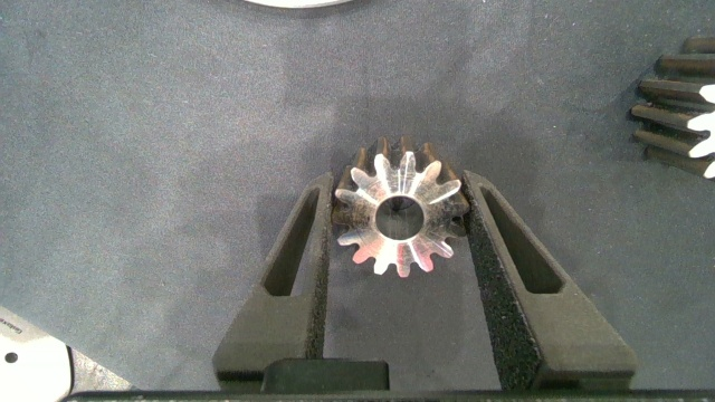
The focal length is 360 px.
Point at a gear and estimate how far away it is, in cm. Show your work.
Location: (400, 195)
Endpoints: (349, 216), (464, 207)
Apparent size = √((464 − 349)² + (216 − 207)²) = 115 px
Physical size ≈ 3.4 cm
Distance = focal length × physical size / apparent size = 360 × 3.4 / 115 = 10.6 cm
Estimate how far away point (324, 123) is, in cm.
12.6
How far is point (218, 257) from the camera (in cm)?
15.0
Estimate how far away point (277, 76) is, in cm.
12.1
